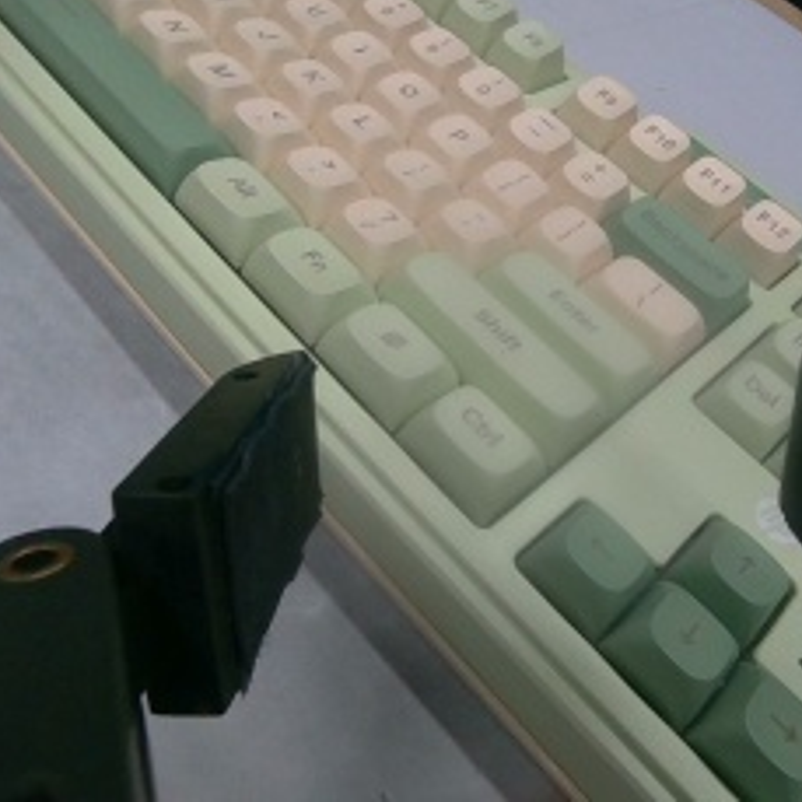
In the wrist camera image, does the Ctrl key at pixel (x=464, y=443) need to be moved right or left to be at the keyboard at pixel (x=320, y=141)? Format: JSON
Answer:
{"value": "left"}
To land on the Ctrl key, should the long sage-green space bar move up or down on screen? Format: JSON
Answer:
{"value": "down"}
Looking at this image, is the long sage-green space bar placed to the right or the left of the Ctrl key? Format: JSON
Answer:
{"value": "left"}
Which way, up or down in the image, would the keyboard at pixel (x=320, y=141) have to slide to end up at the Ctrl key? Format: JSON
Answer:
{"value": "down"}
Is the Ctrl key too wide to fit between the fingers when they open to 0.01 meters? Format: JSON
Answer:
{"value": true}
